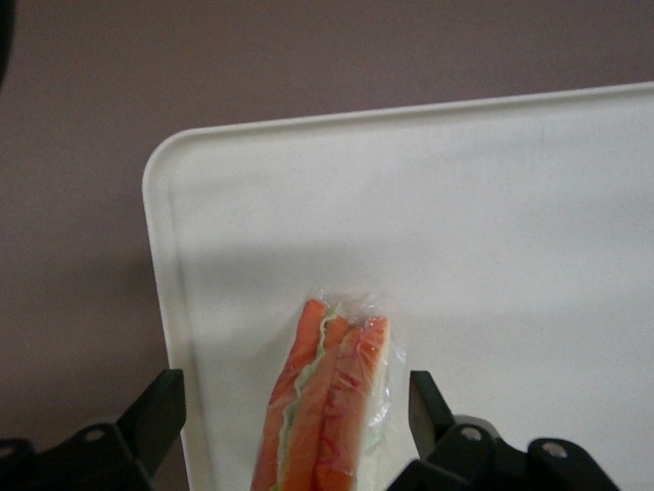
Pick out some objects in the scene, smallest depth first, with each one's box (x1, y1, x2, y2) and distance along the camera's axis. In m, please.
wrapped sandwich: [250, 300, 390, 491], 0.186 m
white tray: [143, 84, 654, 491], 0.235 m

